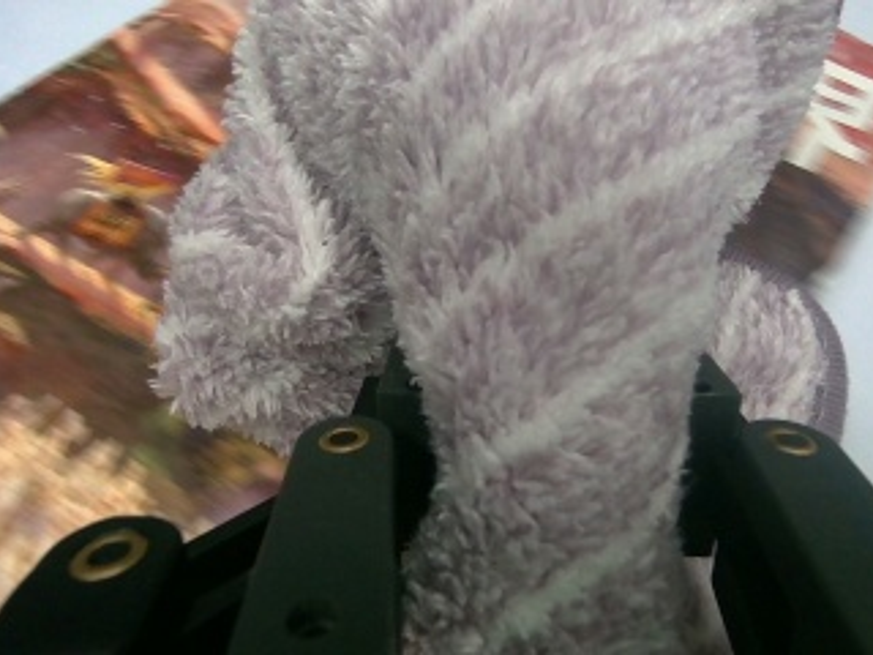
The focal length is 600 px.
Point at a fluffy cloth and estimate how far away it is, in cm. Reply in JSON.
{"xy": [549, 274], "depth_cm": 6.2}
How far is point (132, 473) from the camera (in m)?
0.106
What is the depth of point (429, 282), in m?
0.066
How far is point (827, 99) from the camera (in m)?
0.153
